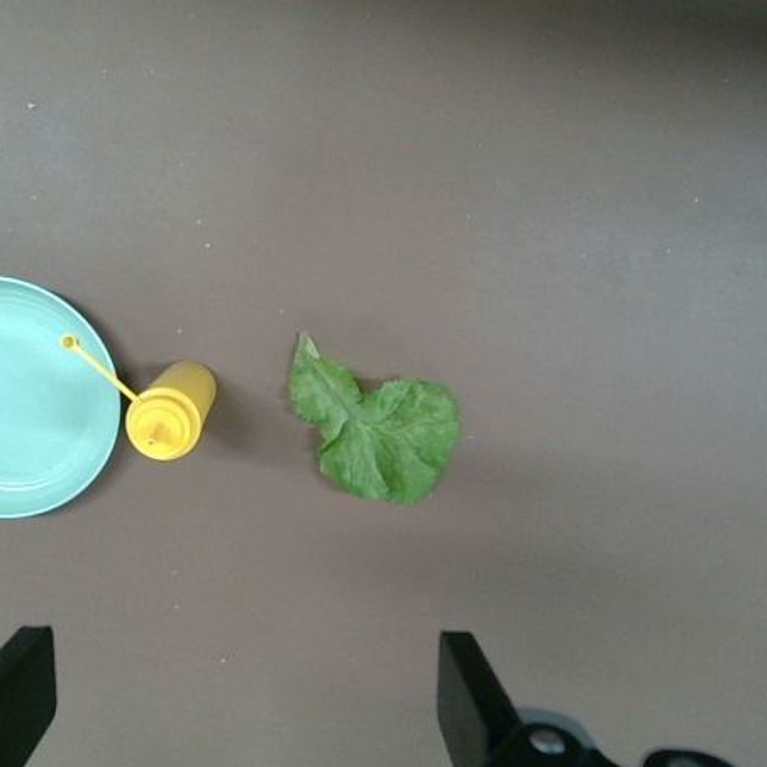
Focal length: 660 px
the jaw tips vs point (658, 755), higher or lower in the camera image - higher
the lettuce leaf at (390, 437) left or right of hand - right
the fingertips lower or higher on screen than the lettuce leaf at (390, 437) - lower
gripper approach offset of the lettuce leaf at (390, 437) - 394 mm
